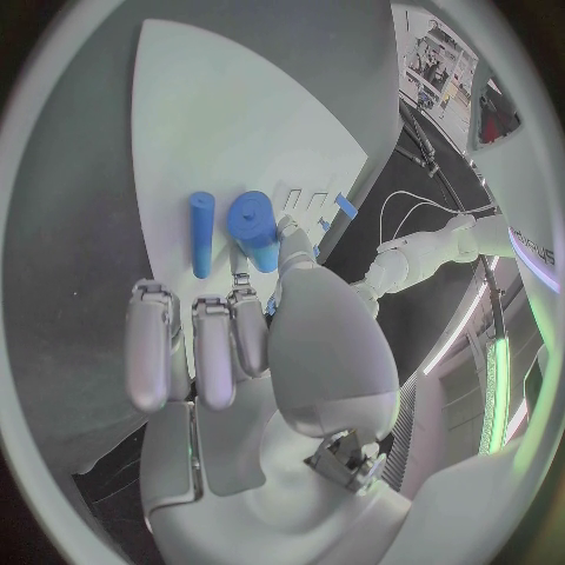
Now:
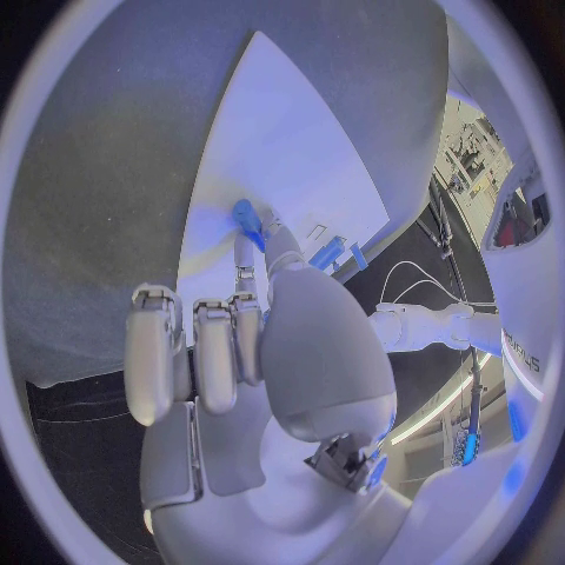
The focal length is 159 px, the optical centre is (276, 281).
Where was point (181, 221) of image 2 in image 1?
[143, 256]
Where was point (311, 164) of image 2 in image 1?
[261, 127]
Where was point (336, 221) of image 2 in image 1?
[311, 179]
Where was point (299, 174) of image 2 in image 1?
[251, 144]
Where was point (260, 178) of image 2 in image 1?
[207, 168]
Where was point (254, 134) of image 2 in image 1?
[181, 125]
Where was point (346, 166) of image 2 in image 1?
[303, 114]
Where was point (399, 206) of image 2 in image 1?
[374, 139]
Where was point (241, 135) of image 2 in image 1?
[167, 134]
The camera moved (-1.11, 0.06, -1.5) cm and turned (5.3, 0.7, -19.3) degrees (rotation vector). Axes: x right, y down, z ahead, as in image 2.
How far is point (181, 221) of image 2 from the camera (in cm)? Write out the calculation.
Same point in image 1: (143, 256)
Lens distortion: too large to triangulate
Depth ≈ 9.1 cm
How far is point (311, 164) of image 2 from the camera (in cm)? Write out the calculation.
Same point in image 1: (261, 127)
Lens distortion: too large to triangulate
Depth ≈ 10.3 cm
